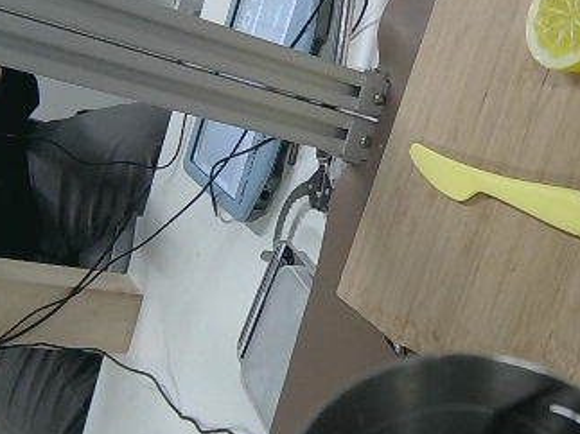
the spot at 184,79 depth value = 0.538 metres.
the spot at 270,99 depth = 0.570 metres.
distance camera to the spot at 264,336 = 0.862 metres.
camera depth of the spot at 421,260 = 0.523 metres.
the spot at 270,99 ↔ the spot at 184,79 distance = 0.063 metres.
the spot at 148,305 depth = 1.244 metres.
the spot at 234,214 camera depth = 0.986 metres.
